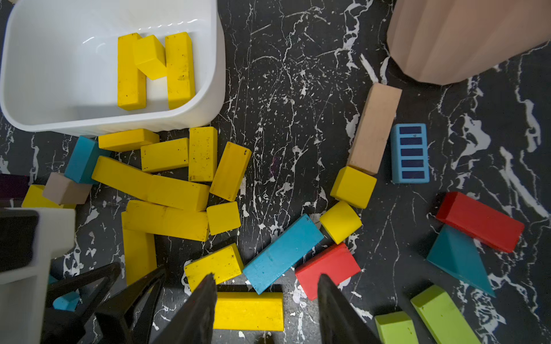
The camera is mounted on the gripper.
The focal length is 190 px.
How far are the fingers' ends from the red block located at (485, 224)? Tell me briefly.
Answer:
Looks like 224 mm.
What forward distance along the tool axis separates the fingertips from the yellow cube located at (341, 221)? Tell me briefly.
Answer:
It's 87 mm.
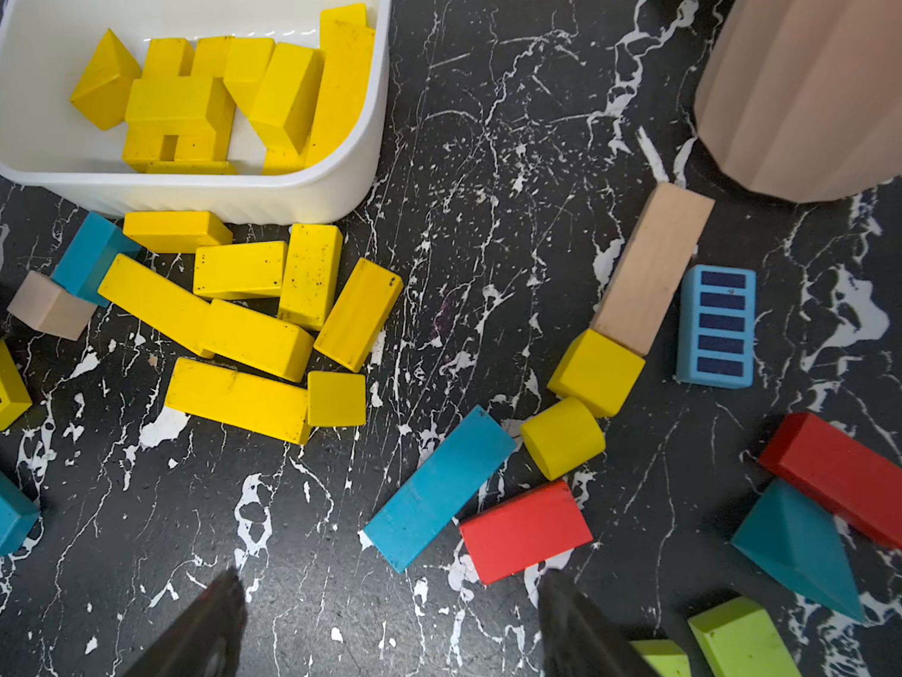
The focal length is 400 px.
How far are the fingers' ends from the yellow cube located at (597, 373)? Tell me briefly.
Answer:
Looks like 150 mm.
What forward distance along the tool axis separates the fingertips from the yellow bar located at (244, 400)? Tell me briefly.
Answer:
It's 140 mm.
